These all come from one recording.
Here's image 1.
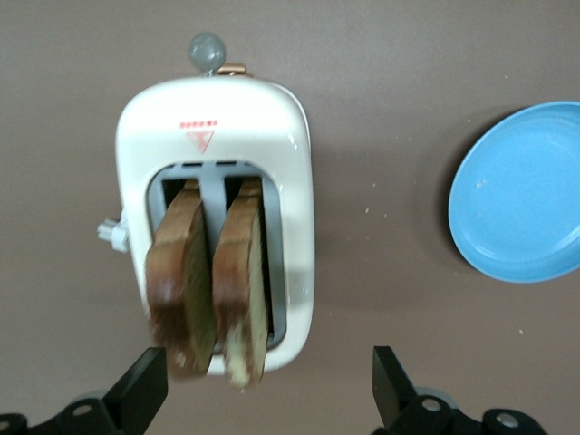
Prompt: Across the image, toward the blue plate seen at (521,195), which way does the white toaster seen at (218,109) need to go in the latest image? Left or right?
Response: right

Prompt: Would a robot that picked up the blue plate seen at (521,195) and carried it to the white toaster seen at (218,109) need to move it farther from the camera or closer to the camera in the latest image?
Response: closer

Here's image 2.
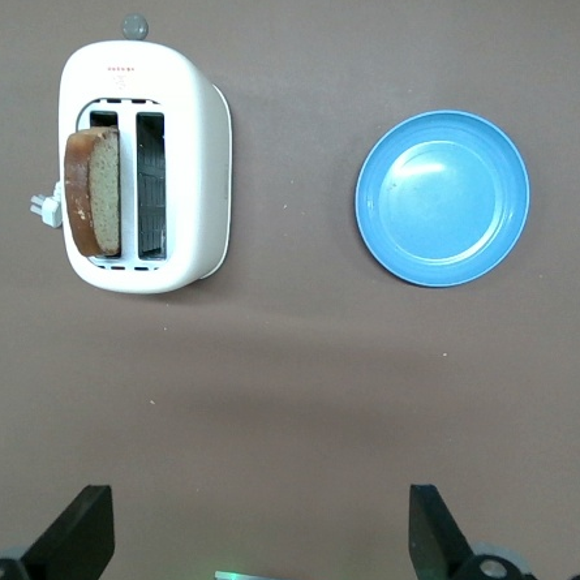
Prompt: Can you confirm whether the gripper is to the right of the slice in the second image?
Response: Yes.

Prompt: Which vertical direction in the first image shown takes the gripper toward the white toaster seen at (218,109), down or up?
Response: up

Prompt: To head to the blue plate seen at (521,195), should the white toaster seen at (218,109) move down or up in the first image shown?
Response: down

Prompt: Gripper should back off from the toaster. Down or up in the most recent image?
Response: down

